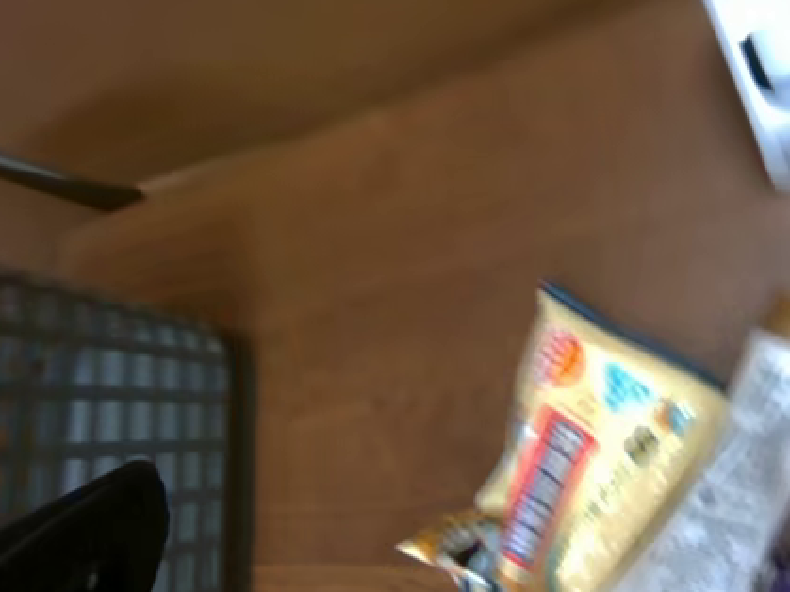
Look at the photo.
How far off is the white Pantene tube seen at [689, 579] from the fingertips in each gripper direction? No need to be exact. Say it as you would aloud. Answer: one hundred thirteen millimetres right; two hundred ten millimetres down; one hundred forty-eight millimetres forward
